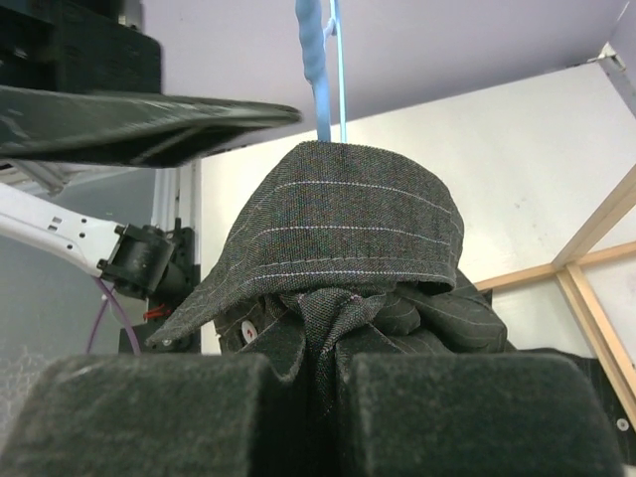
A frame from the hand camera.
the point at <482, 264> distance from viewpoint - 53 centimeters.
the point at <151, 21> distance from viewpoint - 53 centimeters.
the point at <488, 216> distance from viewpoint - 56 centimeters.
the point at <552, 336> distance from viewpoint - 48 centimeters.
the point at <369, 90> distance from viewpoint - 69 centimeters.
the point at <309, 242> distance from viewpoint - 9 centimeters.
